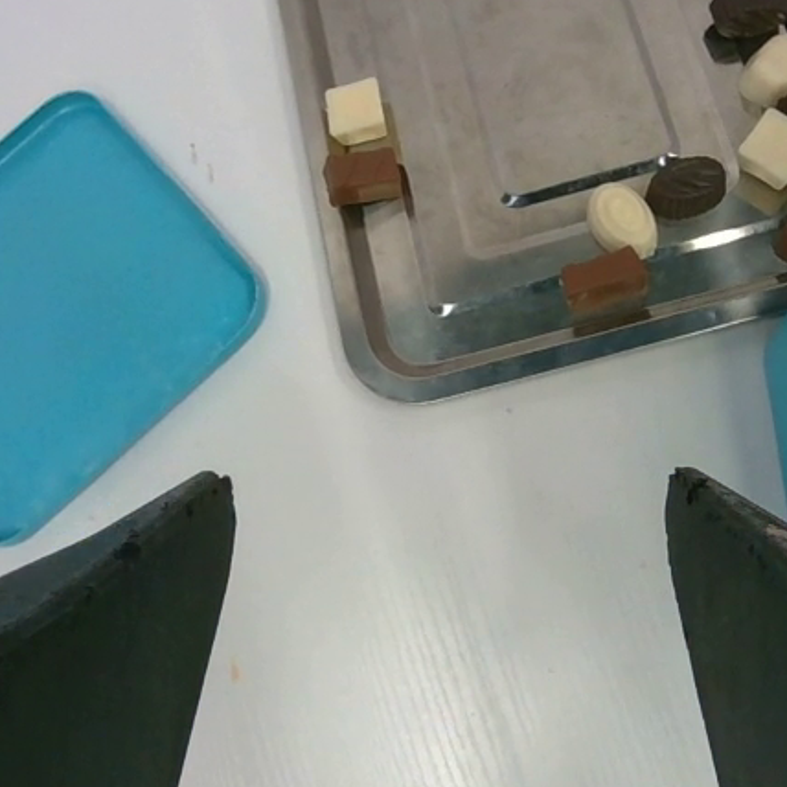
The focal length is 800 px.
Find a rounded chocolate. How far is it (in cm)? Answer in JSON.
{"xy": [686, 192], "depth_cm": 35.3}
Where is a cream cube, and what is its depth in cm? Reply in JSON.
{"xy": [355, 109], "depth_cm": 38.7}
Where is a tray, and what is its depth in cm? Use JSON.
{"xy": [528, 45], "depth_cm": 40.0}
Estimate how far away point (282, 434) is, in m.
0.370
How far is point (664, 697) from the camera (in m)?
0.316
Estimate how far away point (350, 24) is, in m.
0.420
